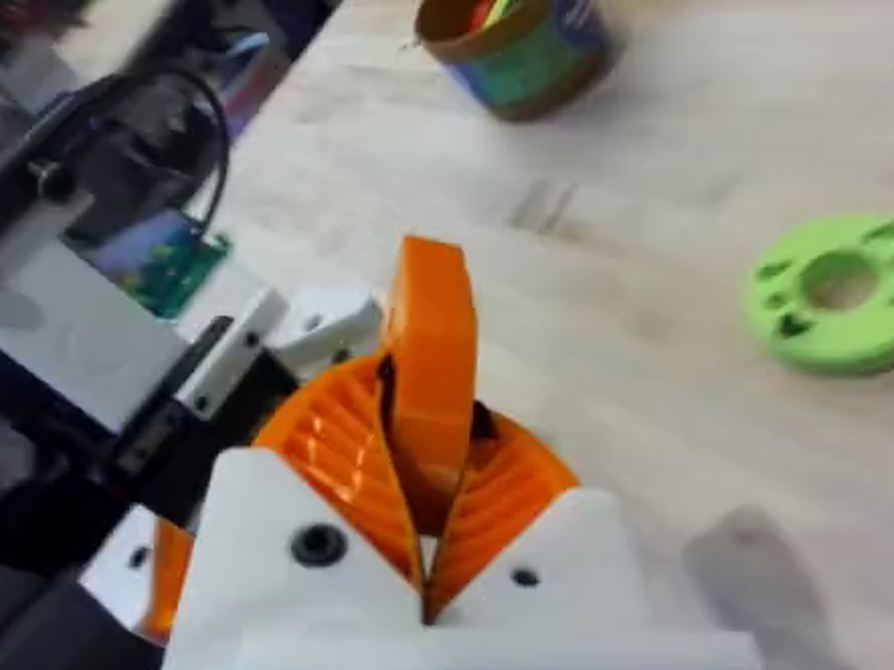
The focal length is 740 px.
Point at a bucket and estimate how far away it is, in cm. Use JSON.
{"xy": [528, 59], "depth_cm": 55.7}
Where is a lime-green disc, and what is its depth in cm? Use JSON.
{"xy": [852, 292], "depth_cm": 37.1}
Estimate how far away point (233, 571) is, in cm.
13.2
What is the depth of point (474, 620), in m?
0.128
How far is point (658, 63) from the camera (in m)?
0.554
